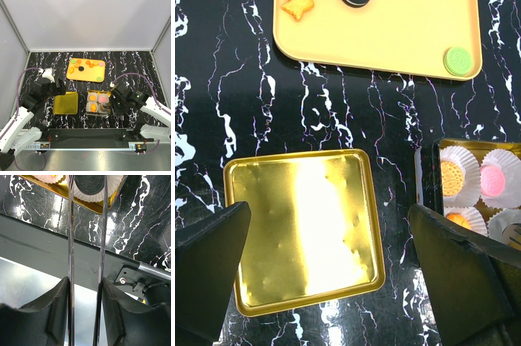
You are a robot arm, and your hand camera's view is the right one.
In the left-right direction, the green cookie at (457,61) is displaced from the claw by 7 inches to the right.
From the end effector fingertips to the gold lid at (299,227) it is 8 inches.
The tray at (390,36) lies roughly 13 inches from the fingertips.
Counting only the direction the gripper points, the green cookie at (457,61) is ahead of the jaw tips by 12 inches.
